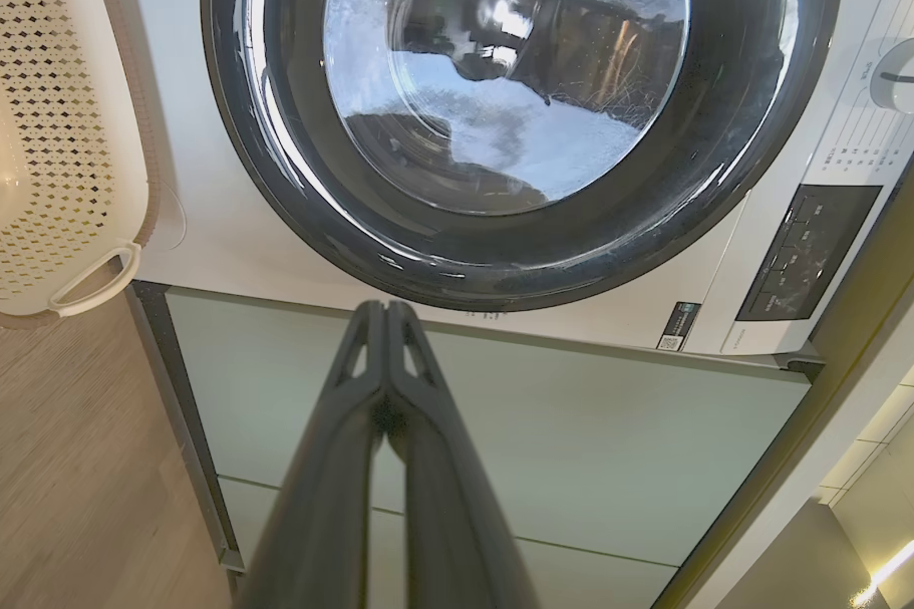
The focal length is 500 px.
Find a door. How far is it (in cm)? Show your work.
Pixel: (759, 97)
Opposite edges: (218, 104), (805, 104)
Span in the image = 805 - 218 = 587 px
Actual span ≈ 48.7 cm
Depth = focal length × actual span / span in the image = 500 × 48.7 / 587 = 41.5 cm
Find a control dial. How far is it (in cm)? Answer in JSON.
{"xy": [911, 75], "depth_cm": 37.2}
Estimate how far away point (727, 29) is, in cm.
37.5
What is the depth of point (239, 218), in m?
0.57
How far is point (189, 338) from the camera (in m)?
0.71
